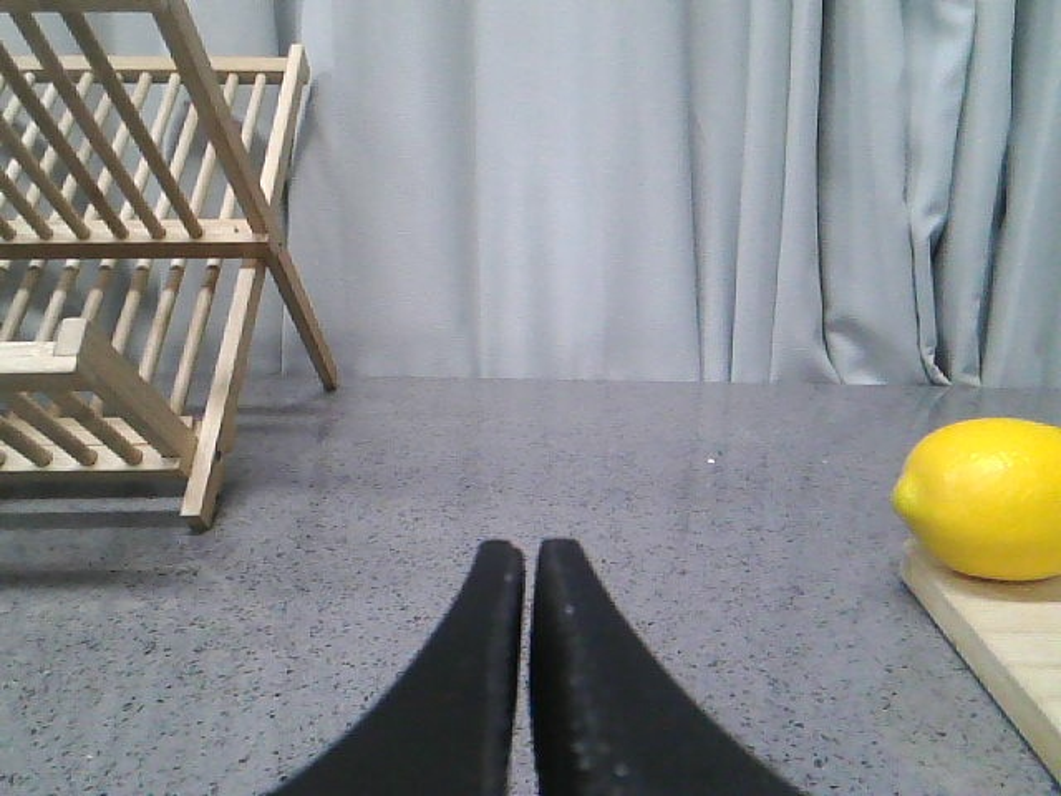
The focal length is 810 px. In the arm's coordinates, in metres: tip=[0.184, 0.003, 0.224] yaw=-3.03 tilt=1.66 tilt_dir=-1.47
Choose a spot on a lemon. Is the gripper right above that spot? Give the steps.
Lemon: pixel (978, 490)
Where the gripper would land: below the picture
Offset right in the picture ≈ 0.174 m
Offset up in the picture ≈ 0.183 m
Picture right, in the arm's axes = (cos(yaw), sin(yaw)) = (cos(-3.03), sin(-3.03)) = (-0.994, -0.111)
Picture up, in the arm's axes = (-sin(yaw), cos(yaw)) = (0.111, -0.994)
Move = offset right * picture right + offset up * picture up = 0.174 * (-0.994, -0.111) + 0.183 * (0.111, -0.994) = (-0.153, -0.201) m
Goal = tip + move = (0.184, 0.003) + (-0.153, -0.201) = (0.031, -0.198) m
Distance to move = sqrt((-0.153)^2 + (-0.201)^2) = 0.253 m
Lined up (within 0.02 m)? 0.253 >= 0.02, so no
